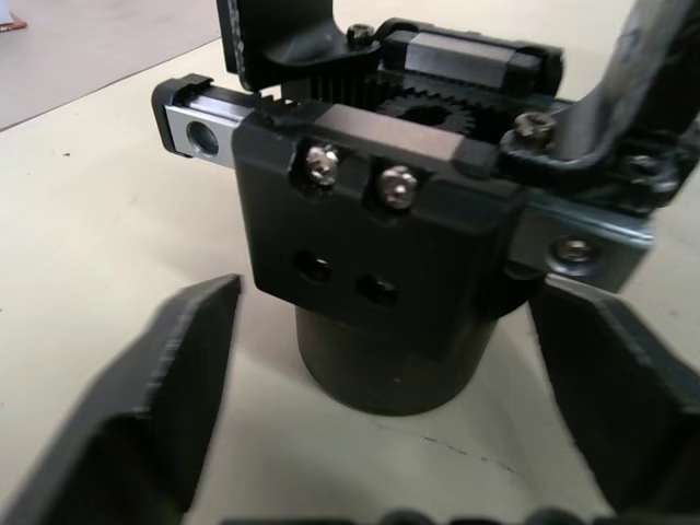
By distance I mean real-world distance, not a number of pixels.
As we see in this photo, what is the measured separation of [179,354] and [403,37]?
66 mm

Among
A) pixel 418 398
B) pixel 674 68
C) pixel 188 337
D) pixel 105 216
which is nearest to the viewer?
pixel 674 68

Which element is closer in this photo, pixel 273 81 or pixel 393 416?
pixel 273 81

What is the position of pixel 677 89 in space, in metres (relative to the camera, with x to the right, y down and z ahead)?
(0.037, -0.020, 0.048)

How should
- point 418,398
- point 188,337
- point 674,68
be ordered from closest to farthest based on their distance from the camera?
point 674,68, point 188,337, point 418,398

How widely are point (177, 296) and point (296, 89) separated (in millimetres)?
43

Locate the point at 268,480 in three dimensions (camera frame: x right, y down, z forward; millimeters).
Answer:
(-17, 45, 87)

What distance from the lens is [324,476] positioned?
0.292 ft

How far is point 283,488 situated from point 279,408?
18mm

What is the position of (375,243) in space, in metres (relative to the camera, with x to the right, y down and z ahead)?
(0.003, -0.002, 0.057)

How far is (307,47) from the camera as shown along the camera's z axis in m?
0.070

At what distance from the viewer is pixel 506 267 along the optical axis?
0.060m

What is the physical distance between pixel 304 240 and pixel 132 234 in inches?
3.84

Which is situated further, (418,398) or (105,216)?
(105,216)

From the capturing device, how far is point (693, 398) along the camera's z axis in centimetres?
5.9

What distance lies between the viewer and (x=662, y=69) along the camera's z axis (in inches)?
1.85

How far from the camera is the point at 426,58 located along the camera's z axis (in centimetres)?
7.6

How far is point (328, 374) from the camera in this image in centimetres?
9.2

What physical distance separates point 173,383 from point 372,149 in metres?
0.044

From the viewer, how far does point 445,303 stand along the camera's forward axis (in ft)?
0.191

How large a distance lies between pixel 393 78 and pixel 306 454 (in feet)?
0.257

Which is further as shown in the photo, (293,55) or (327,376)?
(327,376)

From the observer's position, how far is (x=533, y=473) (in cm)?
9.0
